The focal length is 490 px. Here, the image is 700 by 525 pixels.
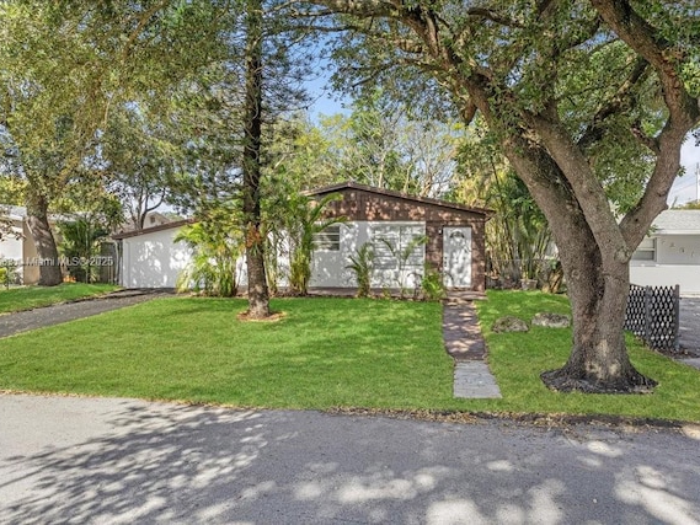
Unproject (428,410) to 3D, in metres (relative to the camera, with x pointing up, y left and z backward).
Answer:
(-1.55, -0.83, -5.09)

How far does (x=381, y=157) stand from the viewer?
2751 centimetres

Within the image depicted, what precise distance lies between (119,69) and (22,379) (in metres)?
4.21

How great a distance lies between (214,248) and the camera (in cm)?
1383

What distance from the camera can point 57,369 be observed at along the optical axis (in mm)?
6689

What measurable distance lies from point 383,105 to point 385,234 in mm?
6374

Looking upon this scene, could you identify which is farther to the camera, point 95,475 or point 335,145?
point 335,145

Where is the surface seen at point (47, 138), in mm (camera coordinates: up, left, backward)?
(1877, 4570, -7338)

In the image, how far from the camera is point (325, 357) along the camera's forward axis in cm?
732

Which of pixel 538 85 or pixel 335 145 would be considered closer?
pixel 538 85

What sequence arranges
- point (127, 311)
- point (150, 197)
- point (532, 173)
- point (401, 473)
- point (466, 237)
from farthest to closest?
point (150, 197) → point (466, 237) → point (127, 311) → point (532, 173) → point (401, 473)

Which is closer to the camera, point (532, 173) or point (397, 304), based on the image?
point (532, 173)

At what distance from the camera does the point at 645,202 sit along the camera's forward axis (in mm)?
5687

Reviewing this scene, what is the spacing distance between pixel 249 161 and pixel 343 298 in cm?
511

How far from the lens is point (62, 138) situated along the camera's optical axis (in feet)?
39.9

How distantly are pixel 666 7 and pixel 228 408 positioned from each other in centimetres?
635

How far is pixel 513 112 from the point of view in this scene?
18.8 feet

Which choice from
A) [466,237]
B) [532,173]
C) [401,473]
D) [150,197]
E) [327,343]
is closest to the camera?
[401,473]

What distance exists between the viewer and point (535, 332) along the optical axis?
29.1 ft

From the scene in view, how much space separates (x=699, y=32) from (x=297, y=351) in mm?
6329

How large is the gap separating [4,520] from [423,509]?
2718mm

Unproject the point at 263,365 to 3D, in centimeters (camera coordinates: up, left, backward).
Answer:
(-146, 122, -686)

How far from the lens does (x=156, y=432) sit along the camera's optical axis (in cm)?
458
